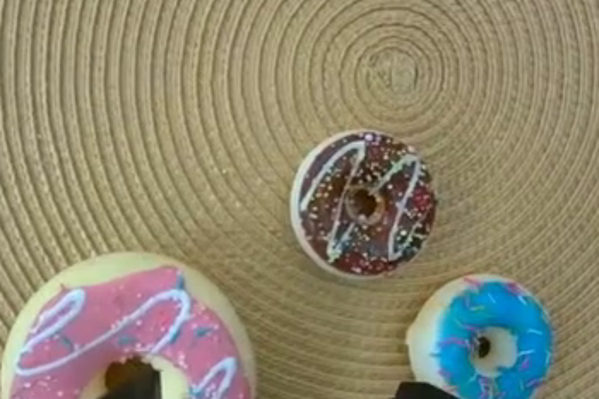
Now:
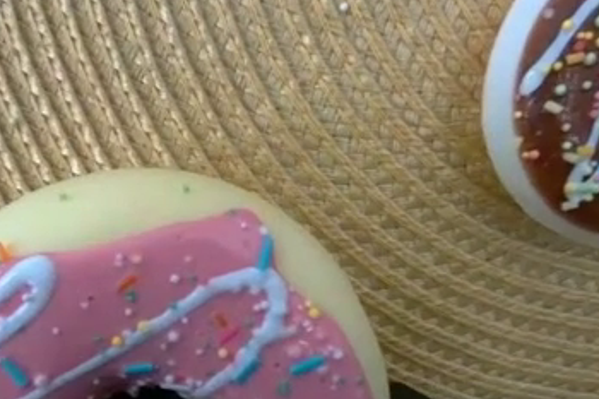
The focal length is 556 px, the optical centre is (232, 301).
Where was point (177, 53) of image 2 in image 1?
[143, 197]
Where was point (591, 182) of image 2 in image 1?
[336, 249]
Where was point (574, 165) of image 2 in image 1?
[327, 241]
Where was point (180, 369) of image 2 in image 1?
[143, 338]
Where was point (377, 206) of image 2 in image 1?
[250, 267]
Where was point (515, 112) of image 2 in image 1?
[300, 219]
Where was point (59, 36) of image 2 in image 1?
[85, 192]
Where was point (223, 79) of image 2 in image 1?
[167, 208]
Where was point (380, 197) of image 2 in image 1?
[252, 263]
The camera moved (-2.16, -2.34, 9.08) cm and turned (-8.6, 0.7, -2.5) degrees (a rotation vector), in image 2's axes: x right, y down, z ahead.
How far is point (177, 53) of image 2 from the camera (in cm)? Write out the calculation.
Same point in image 1: (143, 197)
Lens distortion: small
Corrected for the turn = (143, 197) rotated by (8.6, -0.7, 2.5) degrees = (139, 103)
Shift in y = 103 - 53 = 50 px
Pixels from centre = 103 - 301 = -198 px
Depth = (focal length * move down - pixels from centre * move ahead) / shift = (556 * (-2.34) - (-198) * 9.08) / 50 = (-1301.04 - (-1797.84)) / 50 = 496.8 / 50 = 9.9 cm
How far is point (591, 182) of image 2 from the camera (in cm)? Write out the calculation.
Same point in image 1: (336, 249)
Lens distortion: small
Corrected for the turn = (336, 249) rotated by (8.6, -0.7, 2.5) degrees = (336, 168)
Shift in x = 336 - 591 = -255 px
Pixels from centre = 336 - 232 = 104 px
Depth = (focal length * move right - pixels from centre * move ahead) / shift = (556 * (-2.16) - 104 * 9.08) / (-255) = (-1200.96 - 944.32) / (-255) = -2145.28 / (-255) = 8.4 cm
